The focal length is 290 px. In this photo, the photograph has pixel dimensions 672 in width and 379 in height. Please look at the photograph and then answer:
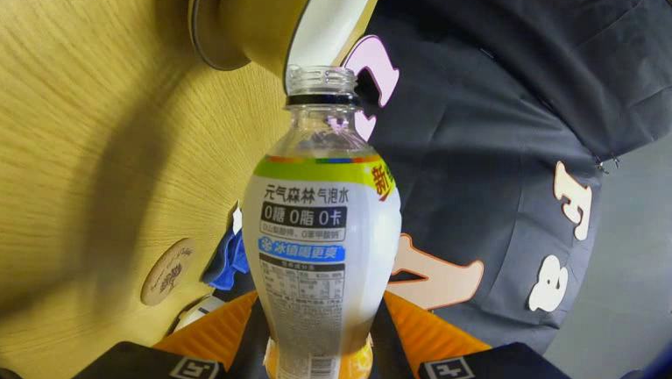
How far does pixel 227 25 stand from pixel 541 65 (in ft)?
3.636

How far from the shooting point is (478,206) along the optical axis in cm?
74.9

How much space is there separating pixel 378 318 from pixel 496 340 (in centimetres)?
92.5

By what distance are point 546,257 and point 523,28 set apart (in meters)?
0.922

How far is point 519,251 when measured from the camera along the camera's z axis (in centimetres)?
76.1

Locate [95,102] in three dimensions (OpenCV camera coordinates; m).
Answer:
(-0.074, -0.029, 0.059)

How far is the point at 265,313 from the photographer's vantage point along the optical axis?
0.109 m

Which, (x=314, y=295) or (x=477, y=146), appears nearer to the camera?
(x=314, y=295)

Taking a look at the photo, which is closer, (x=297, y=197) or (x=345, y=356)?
(x=297, y=197)

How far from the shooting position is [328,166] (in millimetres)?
85

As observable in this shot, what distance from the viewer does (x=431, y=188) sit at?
29.04 inches

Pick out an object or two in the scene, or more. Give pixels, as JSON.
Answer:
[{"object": "round cork coaster", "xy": [166, 273]}]

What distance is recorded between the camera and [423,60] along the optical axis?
2.400 feet

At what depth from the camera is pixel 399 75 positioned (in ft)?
2.461

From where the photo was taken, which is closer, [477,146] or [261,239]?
[261,239]

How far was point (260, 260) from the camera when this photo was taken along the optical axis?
0.300ft

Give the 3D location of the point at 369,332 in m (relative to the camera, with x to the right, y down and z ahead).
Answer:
(0.016, 0.075, 0.114)

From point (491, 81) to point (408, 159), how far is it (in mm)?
428
